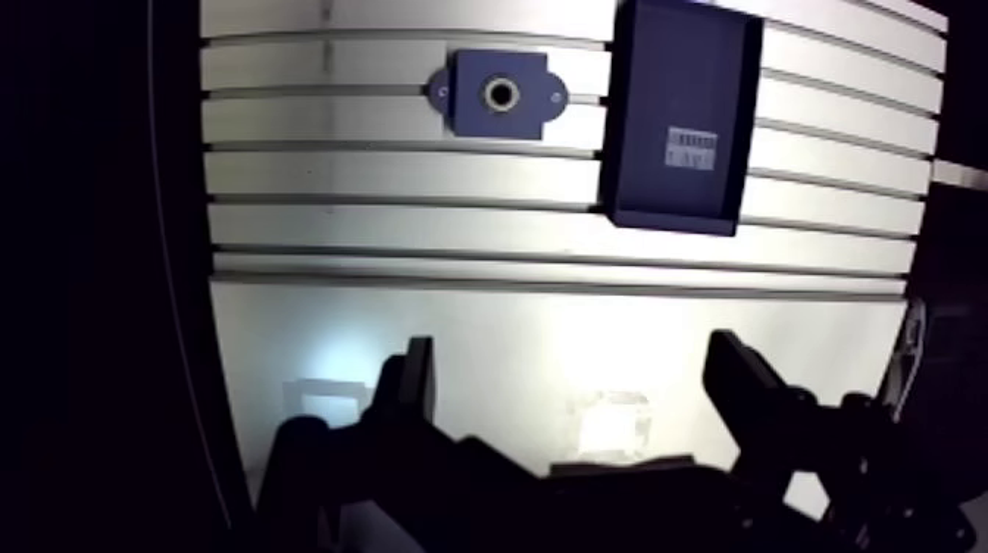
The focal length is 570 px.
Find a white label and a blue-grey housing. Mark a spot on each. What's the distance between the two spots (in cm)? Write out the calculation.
White label: pixel (693, 146), depth: about 48.2 cm
Blue-grey housing: pixel (468, 94), depth: about 44.6 cm
Gap in the image plane: about 20.9 cm
Depth gap = 48.2 - 44.6 = 3.6 cm
Total distance = sqrt(gap in the image plane^2 + depth gap^2) = sqrt(20.9^2 + 3.6^2) = 21.2 cm
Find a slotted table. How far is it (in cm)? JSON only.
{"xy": [440, 177], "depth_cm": 49.6}
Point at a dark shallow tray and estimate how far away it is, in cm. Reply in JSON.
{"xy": [671, 221], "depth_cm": 48.5}
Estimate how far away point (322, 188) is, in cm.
49.6
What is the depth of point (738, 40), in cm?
44.5
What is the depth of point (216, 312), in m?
0.523
